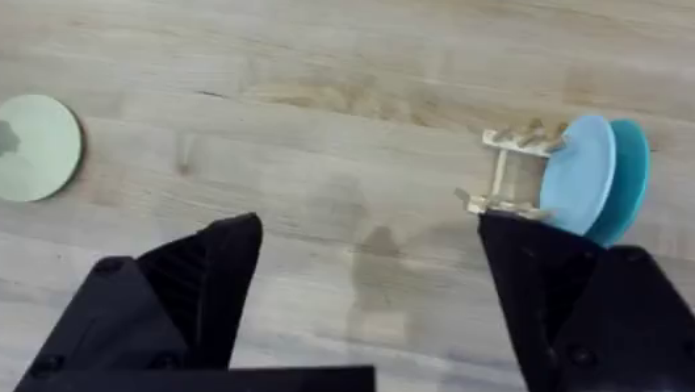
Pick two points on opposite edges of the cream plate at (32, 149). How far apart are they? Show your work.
Real span: about 11.6 cm
Edges: (28, 95), (28, 201)
Span in pixels = 201 - 95 = 106 px
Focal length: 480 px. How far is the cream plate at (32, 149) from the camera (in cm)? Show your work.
Depth = focal length * real span / span in pixels = 480 * 11.6 / 106 = 52.5 cm
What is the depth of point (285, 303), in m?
0.48
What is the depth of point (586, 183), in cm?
39.7
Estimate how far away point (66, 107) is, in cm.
51.9
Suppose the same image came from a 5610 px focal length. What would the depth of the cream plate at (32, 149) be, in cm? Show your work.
Depth = focal length * real span / span in pixels = 5610 * 11.6 / 106 = 613.9 cm
